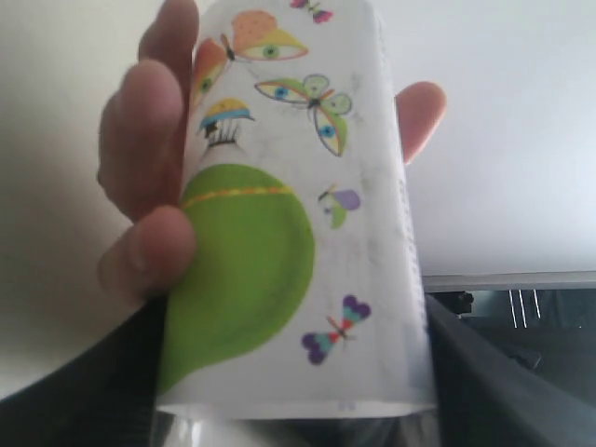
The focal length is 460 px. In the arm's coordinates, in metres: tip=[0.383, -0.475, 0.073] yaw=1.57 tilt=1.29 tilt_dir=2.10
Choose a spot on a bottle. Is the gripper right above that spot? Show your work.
Bottle: at (290, 234)
Going straight down, the gripper lands at: (24, 314)
Gap right in the image ≈ -0.034 m (measured in the arm's xy plane; from this camera angle, the point appears right of the landing spot)
Gap up in the image ≈ 0.021 m
Image right, in the arm's axes = (cos(yaw), sin(yaw)) = (cos(1.57), sin(1.57)) = (0.001, 1.000)
Image up, in the arm's axes = (-sin(yaw), cos(yaw)) = (-1.000, 0.001)
Move = gap right × image right + gap up × image up = -0.034 × (0.001, 1.000) + 0.021 × (-1.000, 0.001) = (-0.021, -0.034) m
Goal = tip + move = (0.383, -0.475) + (-0.021, -0.034) = (0.362, -0.509) m
Length of the move = √((-0.021)² + (-0.034)²) = 0.040 m
Lined up (within 0.02 m)? 0.040 ≥ 0.02, so no
